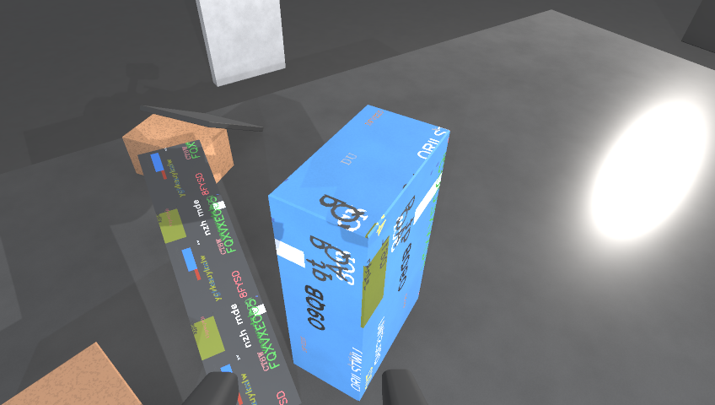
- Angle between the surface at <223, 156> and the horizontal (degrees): 90
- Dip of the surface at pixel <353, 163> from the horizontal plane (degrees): 0
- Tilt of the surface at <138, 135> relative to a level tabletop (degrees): 0
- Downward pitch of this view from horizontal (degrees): 43
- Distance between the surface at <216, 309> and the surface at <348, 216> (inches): 6
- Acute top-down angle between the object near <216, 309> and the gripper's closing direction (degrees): 63
